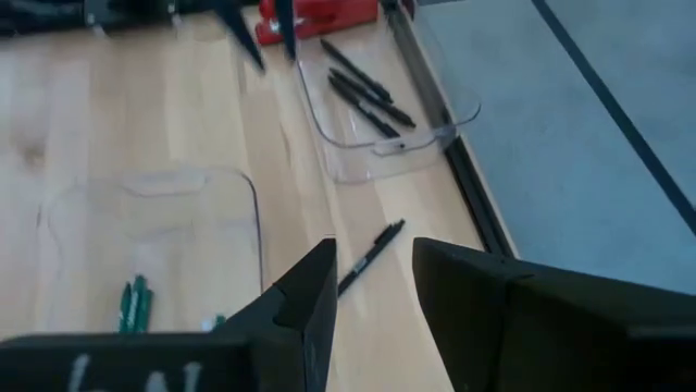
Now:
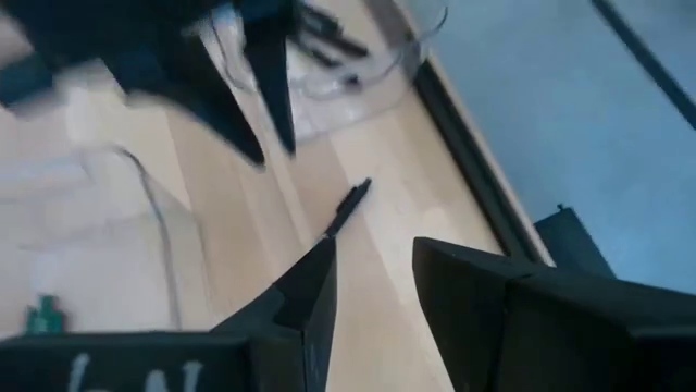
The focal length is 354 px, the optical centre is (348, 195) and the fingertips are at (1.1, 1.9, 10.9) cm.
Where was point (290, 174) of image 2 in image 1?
[340, 206]
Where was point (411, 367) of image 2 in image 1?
[424, 375]
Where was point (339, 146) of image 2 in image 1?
[381, 190]
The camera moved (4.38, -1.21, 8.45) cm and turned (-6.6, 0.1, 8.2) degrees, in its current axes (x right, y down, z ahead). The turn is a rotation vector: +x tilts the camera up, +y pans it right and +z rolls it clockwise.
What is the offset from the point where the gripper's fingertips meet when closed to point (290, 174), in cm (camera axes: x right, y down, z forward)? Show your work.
Match in image 1: (340, 206)
Lens distortion: small
With the camera's turn undone = (340, 206) rotated by (6.6, -0.1, -8.2) degrees = (338, 166)
Disparity in x = 338 - 290 = 48 px
Pixels from centre = 338 - 348 = -10 px
Depth = (focal length * move right - pixels from centre * move ahead) / disparity = (354 * 4.38 - (-10) * 8.45) / 48 = (1550.52 - (-84.5)) / 48 = 1635.02 / 48 = 34.1 cm
Right of the camera = (x - centre x) * depth / focal length = (290 - 348) * 34.1 / 354 = -5.6 cm
Down from the camera = (y - centre y) * depth / focal length = (174 - 195) * 34.1 / 354 = -2.0 cm
From the fingertips = (right, down, depth) - fingertips = (-5.6, -2.0, 34.1) - (1.1, 1.9, 10.9) = (-6.7, -3.9, 23.2) cm
If I closed now, would that point be between the fingertips? no
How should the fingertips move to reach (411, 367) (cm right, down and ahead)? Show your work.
Match in image 1: (424, 375)
Lens distortion: small
With the camera's turn undone = (424, 375) rotated by (6.6, -0.1, -8.2) degrees = (441, 315)
Disparity in y = 315 - 367 = -52 px
Pixels from centre = 315 - 195 = 120 px
Depth = (focal length * move down - pixels from centre * move ahead) / disparity = (354 * (-1.21) - 120 * 8.45) / (-52) = (-428.34 - 1014) / (-52) = -1442.34 / (-52) = 27.7 cm
Right of the camera = (x - centre x) * depth / focal length = (411 - 348) * 27.7 / 354 = 4.9 cm
Down from the camera = (y - centre y) * depth / focal length = (367 - 195) * 27.7 / 354 = 13.5 cm
From the fingertips = (right, down, depth) - fingertips = (4.9, 13.5, 27.7) - (1.1, 1.9, 10.9) = (3.8, 11.6, 16.8) cm
If I closed now, would that point be between the fingertips? no
